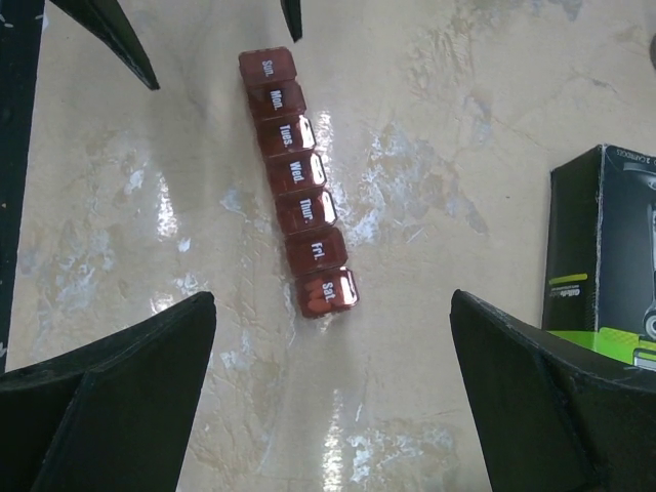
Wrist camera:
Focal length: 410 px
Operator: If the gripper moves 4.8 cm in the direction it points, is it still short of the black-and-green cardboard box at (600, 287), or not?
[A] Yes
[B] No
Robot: A
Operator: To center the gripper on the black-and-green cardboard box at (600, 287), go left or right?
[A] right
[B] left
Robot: A
